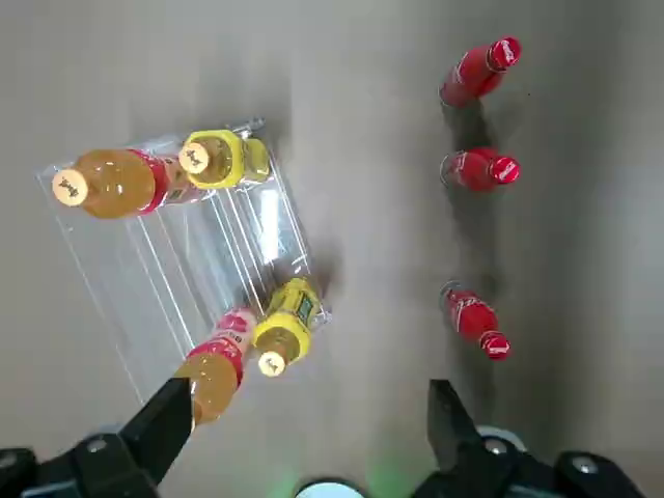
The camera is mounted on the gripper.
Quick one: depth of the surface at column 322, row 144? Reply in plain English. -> Looks like 23.0 inches.
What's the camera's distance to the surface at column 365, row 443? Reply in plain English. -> That's 27.0 inches.
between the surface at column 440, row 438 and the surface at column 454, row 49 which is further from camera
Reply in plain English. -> I think the surface at column 454, row 49.
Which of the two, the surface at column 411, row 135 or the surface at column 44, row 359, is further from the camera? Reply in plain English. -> The more distant is the surface at column 44, row 359.
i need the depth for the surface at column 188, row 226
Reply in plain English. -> I'd estimate 24.2 inches.
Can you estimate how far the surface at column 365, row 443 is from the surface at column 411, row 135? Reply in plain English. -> Estimated: 20.1 inches.
